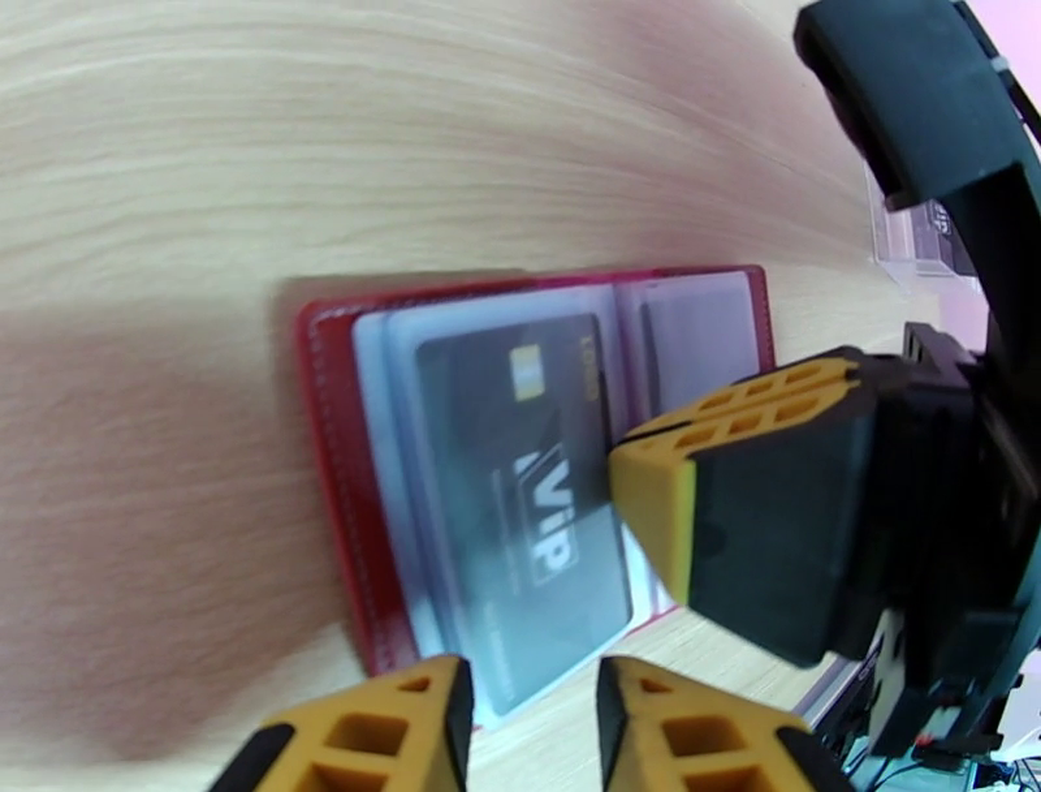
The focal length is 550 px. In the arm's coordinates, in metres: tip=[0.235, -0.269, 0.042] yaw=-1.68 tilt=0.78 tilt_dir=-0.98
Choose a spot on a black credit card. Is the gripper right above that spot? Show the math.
Black credit card: at (514, 400)
Spot straight below the gripper: (466, 631)
Offset right in the picture ≈ 0.013 m
Offset up in the picture ≈ 0.049 m
Picture right, in the arm's axes = (cos(yaw), sin(yaw)) = (cos(-1.68), sin(-1.68)) = (-0.109, -0.994)
Picture up, in the arm's axes = (-sin(yaw), cos(yaw)) = (0.994, -0.109)
Move = offset right × picture right + offset up × picture up = 0.013 × (-0.109, -0.994) + 0.049 × (0.994, -0.109) = (0.047, -0.018) m
New position = tip + move = (0.235, -0.269) + (0.047, -0.018) = (0.282, -0.287) m
Distance to move = √(0.047² + (-0.018)²) = 0.050 m
Lined up (within 0.02 m)? 0.050 ≥ 0.02, so no
